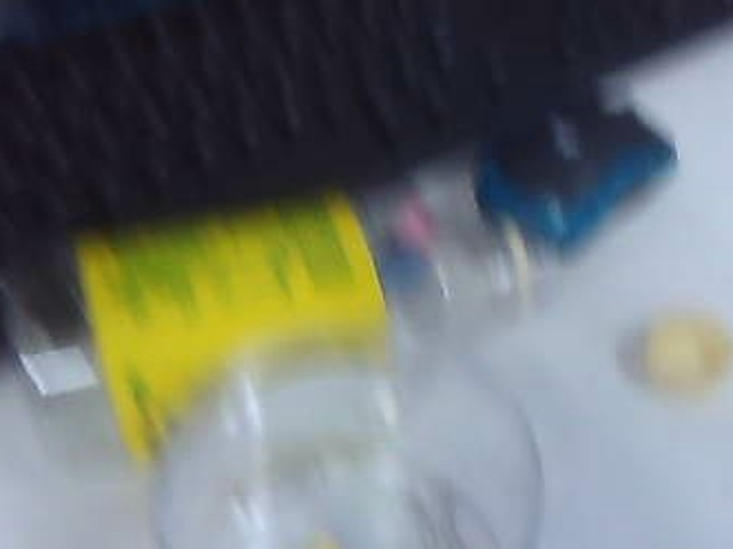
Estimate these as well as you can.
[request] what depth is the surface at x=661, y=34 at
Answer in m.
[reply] 0.465
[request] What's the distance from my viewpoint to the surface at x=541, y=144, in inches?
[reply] 15.1
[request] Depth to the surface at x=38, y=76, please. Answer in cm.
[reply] 40.5
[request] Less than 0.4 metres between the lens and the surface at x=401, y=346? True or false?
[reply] true
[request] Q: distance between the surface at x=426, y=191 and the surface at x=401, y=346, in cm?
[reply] 11.3
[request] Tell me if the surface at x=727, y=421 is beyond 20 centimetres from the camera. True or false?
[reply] true
